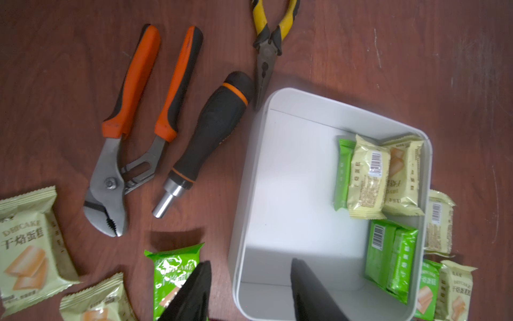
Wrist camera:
In this image, is the black screwdriver handle narrower than 2 inches?
Answer: Yes
So how far away from us is the pale yellow packet at column 371, row 156 in this picture? No need to be exact.
Answer: 8 inches.
What's the camera's distance to the storage box? No need to be exact.
Answer: About 8 inches.
